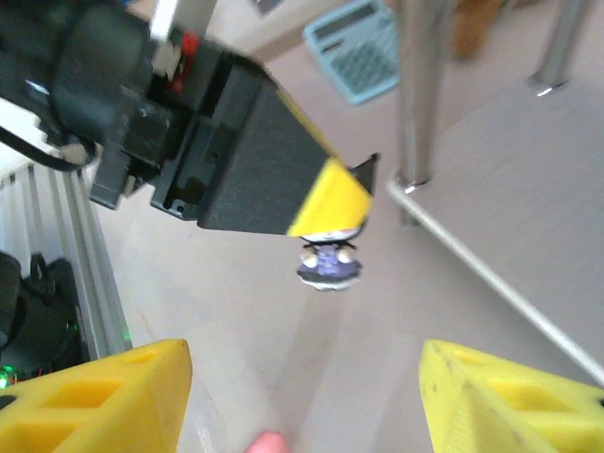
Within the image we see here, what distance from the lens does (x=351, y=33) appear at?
1.653ft

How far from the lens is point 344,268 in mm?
174

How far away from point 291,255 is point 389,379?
14.8 cm

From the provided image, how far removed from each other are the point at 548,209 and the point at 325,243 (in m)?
0.204

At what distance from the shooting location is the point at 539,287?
0.814ft

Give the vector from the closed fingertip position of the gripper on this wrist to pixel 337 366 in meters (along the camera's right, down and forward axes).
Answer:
(0.030, 0.085, 0.219)

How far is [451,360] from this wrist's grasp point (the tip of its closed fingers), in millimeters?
35

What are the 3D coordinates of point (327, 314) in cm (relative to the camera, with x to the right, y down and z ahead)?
(2.5, 8.0, 33.8)

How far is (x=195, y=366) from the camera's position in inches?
13.41

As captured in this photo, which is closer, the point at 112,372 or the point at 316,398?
the point at 112,372

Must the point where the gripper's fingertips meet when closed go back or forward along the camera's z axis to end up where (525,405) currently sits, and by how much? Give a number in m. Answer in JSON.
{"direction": "back", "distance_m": 0.022}

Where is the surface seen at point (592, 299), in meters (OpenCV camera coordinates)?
(0.189, 0.047, 0.237)

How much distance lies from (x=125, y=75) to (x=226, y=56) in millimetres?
40

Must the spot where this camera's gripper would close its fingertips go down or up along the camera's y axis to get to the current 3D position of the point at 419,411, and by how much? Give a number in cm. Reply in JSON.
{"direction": "down", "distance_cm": 10.9}

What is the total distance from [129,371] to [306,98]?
47.0cm

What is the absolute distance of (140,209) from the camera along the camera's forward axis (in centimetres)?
46.2

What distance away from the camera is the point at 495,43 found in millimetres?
469

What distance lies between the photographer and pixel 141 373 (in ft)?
0.237

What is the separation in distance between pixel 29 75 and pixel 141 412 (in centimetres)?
13.3

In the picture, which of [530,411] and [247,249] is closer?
[530,411]

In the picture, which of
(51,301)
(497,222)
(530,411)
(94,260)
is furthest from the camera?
(94,260)

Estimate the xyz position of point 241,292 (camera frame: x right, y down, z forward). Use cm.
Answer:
(-5.9, 6.6, 37.0)

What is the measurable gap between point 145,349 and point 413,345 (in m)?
0.269

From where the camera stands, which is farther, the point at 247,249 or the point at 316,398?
the point at 247,249

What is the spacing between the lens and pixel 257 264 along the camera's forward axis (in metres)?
0.383

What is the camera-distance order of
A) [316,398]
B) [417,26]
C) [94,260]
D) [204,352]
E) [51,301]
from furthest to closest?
1. [94,260]
2. [51,301]
3. [204,352]
4. [316,398]
5. [417,26]

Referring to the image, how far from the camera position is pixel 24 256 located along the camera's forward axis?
46.3 centimetres
